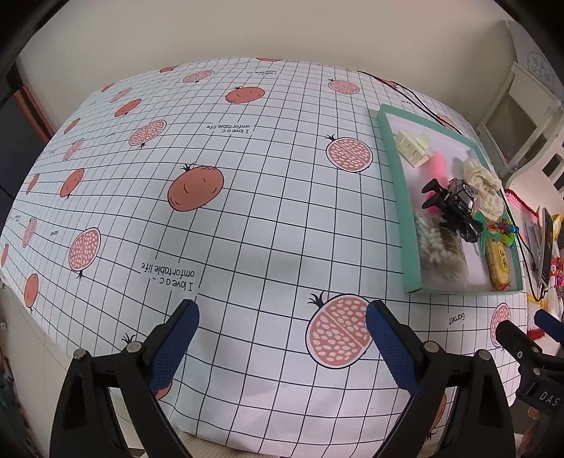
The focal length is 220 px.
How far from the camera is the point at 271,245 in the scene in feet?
0.681

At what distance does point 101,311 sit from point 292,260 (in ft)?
0.734

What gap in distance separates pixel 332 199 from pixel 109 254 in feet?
0.885

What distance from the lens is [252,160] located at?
25.1 cm

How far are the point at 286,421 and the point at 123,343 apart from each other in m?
0.177

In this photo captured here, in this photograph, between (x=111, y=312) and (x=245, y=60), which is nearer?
(x=111, y=312)

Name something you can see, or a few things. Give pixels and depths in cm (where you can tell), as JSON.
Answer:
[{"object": "shallow teal box", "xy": [405, 202], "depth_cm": 20.5}, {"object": "pomegranate-print tablecloth", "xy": [246, 211], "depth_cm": 22.2}, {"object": "black toy car", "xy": [458, 200], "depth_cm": 16.3}, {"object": "yellow rice-cracker packet", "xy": [498, 267]}]

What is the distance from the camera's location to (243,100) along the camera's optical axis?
12.22 inches

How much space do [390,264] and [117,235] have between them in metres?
0.314

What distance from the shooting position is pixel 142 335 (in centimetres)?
16.8

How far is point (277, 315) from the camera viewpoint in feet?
0.597

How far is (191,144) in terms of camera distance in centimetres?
26.5

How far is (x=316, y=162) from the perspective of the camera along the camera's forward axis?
251 mm

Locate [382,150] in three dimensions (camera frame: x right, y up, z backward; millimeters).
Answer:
(146, 131, -267)

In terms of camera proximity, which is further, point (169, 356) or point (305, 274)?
point (305, 274)

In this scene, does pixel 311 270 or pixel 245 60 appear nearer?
pixel 311 270

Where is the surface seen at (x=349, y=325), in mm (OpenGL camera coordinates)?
(62, -75, -178)

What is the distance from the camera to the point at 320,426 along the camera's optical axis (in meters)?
0.139
